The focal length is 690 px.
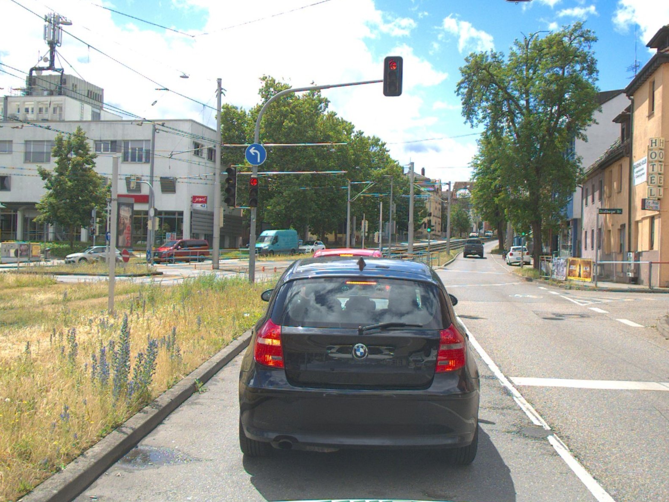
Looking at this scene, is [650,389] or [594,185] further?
[594,185]

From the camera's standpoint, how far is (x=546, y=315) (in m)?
16.1

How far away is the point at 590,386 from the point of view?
7943mm

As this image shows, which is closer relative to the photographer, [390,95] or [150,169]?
[390,95]

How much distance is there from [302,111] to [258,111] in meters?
7.35

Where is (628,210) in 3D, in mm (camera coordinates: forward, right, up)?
(32336, 13792, 1811)

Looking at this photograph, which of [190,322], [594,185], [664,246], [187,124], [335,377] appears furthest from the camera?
[187,124]

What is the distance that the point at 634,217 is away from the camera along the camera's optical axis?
3112cm

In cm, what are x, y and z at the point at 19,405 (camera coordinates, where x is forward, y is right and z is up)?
(550, -251, -118)

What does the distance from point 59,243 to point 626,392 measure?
67.8 metres

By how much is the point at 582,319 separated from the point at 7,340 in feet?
37.7

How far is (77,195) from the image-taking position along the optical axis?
196ft

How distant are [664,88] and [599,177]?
44.6 ft

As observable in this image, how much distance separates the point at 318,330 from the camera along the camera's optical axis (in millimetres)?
4417

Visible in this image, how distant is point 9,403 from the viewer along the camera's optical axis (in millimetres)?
5637

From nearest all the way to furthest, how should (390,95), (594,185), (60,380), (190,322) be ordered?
(60,380)
(190,322)
(390,95)
(594,185)

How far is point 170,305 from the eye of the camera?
14.2m

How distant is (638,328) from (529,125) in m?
26.0

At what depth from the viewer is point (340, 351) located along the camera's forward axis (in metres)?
4.39

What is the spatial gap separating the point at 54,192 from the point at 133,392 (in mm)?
59620

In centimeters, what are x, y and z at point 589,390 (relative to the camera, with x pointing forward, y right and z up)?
(768, 283, -148)

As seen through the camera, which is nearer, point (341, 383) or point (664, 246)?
point (341, 383)

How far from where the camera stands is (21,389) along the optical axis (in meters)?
6.23
